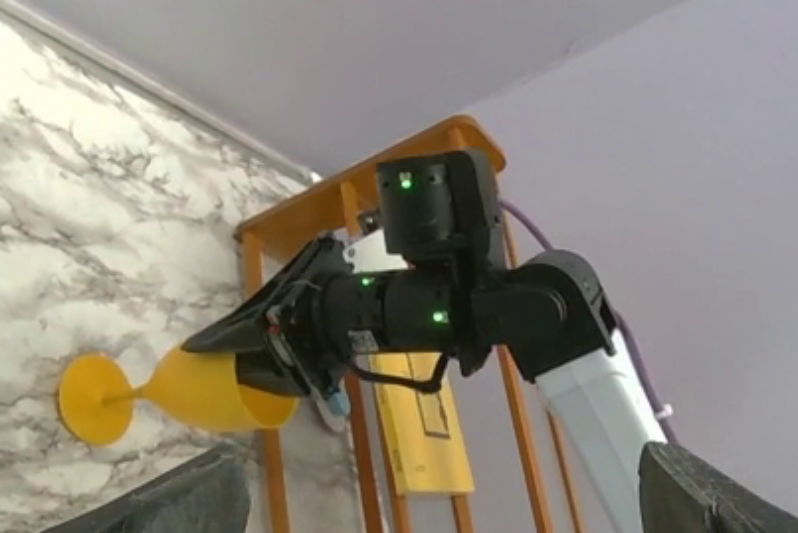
Counting only the direction the gripper points, the yellow goblet is ahead of the jaw tips by 25.6 cm.
Measured against the claw, the yellow goblet lies left.
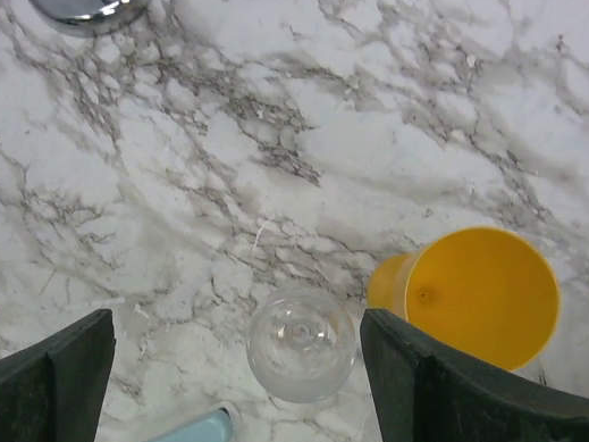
Counting only the direction the gripper points, the yellow cup is ahead of the jaw tips by 8.1 cm.
Measured against the claw, the yellow cup lies right.
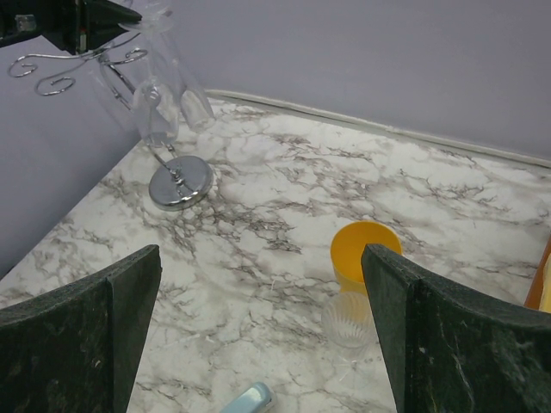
Counting only the direction the gripper points, the yellow cup is ahead of the jaw tips by 15.4 cm.
Measured against the claw, the yellow cup lies right.
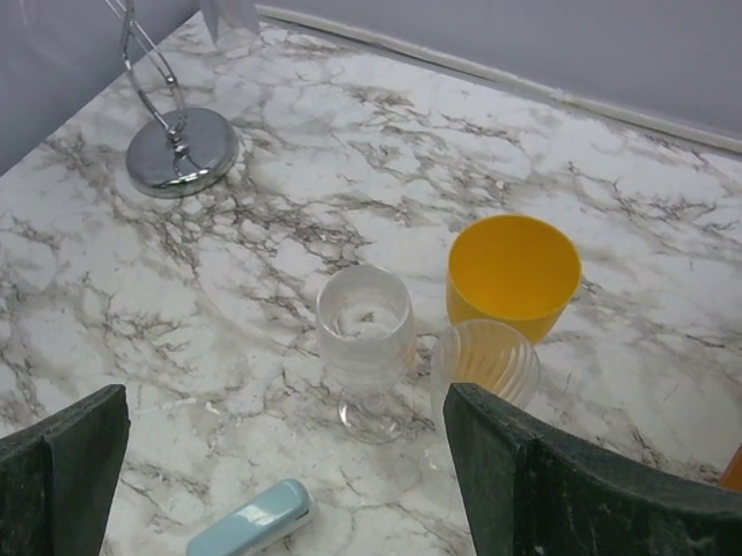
Counting only the direction the gripper points, the yellow cup is ahead of the jaw tips by 18.9 cm.
Measured against the claw, the yellow cup lies right.
